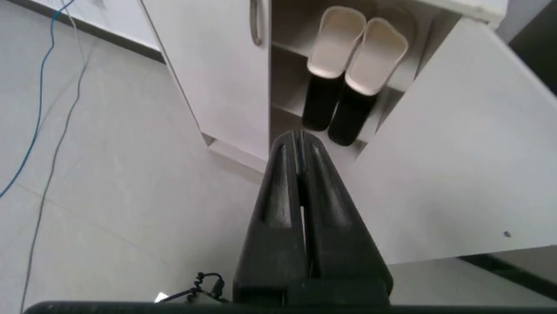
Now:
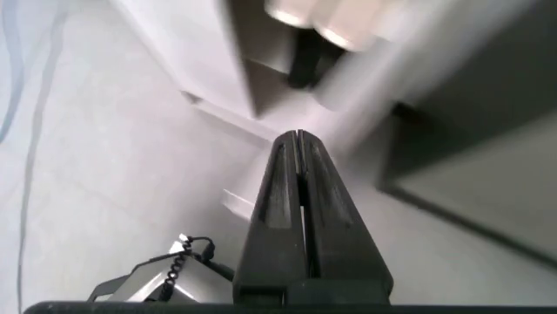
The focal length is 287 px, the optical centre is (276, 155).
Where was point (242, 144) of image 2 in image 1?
[252, 181]
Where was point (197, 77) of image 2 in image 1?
[221, 119]
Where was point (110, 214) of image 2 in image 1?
[122, 250]
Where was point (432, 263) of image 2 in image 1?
[434, 291]
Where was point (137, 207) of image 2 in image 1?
[149, 243]
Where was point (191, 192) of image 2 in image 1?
[203, 227]
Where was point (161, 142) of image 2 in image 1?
[175, 180]
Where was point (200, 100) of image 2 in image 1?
[213, 142]
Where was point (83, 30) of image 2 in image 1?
[105, 80]
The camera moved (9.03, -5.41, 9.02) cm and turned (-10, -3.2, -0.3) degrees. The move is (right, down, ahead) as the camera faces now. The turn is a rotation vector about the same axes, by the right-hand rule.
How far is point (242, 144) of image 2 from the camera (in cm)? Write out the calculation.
In image 1: (252, 181)
Lens distortion: small
Corrected for the turn = (252, 181) rotated by (10, 3.2, 0.3) degrees = (268, 131)
Disparity in x = 268 - 242 = 26 px
Pixels from centre = 268 - 276 = -8 px
Depth = (focal length × move right - pixels from centre × move ahead) / disparity = (287 × 9.03 - (-8) × 9.02) / 26 = (2591.61 - (-72.16)) / 26 = 2663.77 / 26 = 102.5 cm
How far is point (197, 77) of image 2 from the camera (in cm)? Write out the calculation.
In image 1: (221, 119)
Lens distortion: small
Corrected for the turn = (221, 119) rotated by (10, 3.2, 0.3) degrees = (236, 67)
Disparity in x = 236 - 197 = 39 px
Pixels from centre = 236 - 276 = -40 px
Depth = (focal length × move right - pixels from centre × move ahead) / disparity = (287 × 9.03 - (-40) × 9.02) / 39 = (2591.61 - (-360.8)) / 39 = 2952.41 / 39 = 75.7 cm
